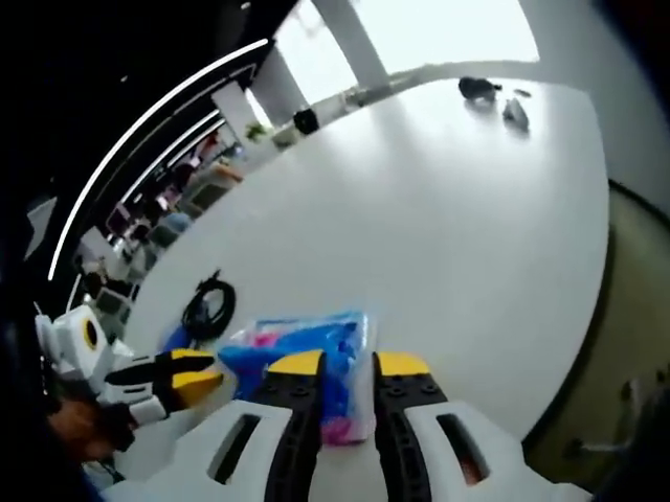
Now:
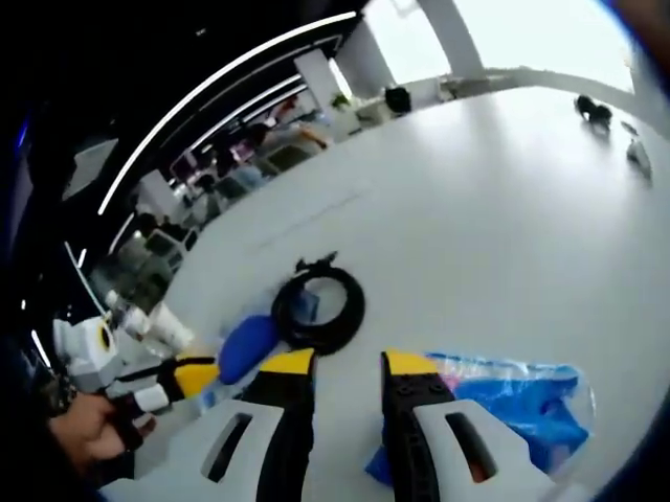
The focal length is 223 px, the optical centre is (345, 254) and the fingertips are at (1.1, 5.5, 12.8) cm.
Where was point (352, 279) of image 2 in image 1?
[232, 287]
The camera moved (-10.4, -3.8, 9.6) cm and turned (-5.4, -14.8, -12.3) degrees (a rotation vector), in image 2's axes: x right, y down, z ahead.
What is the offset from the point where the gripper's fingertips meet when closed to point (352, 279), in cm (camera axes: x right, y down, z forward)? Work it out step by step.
Same point in image 1: (232, 287)
Lens distortion: too large to triangulate
Estimated depth ≈ 23.7 cm
Right of the camera = (x - centre x) × depth / focal length = (352 - 345) × 23.7 / 223 = 0.7 cm
Down from the camera = (y - centre y) × depth / focal length = (279 - 254) × 23.7 / 223 = 2.7 cm
Offset = (right, down, depth) - fingertips = (0.7, 2.7, 23.7) - (1.1, 5.5, 12.8) = (-0.4, -2.8, 10.9) cm
Between the fingers? no
